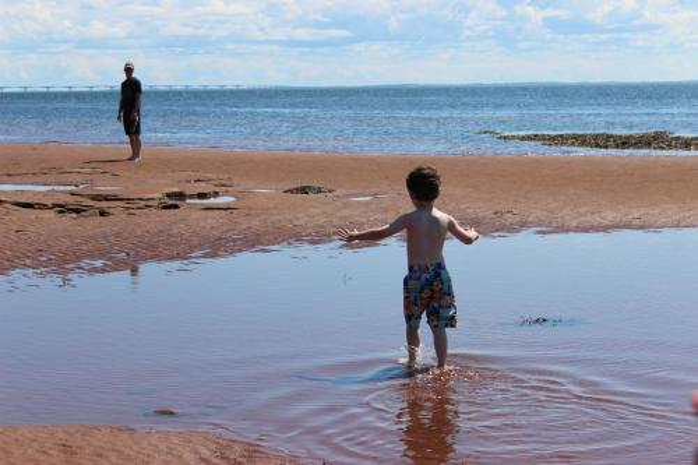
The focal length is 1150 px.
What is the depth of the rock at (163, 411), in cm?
615.6
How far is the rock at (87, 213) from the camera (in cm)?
1413.3
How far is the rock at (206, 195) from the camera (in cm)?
1631.2
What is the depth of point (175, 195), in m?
16.04
